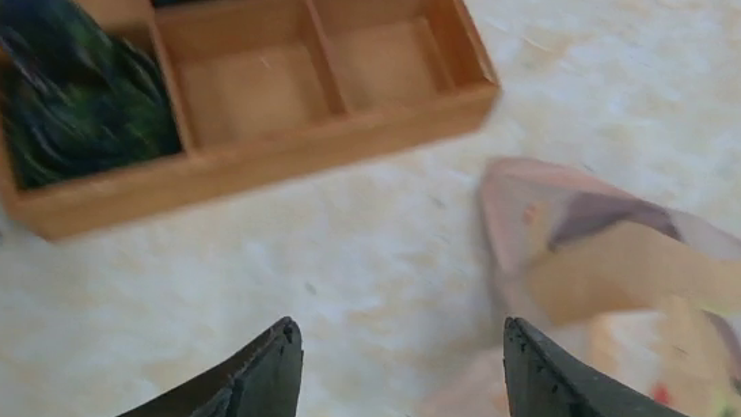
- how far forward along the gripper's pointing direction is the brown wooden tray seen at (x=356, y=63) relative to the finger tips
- 23 cm
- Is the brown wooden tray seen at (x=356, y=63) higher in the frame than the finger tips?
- yes
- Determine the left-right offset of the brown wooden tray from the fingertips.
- 3 cm left
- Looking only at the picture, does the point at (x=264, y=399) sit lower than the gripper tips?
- yes
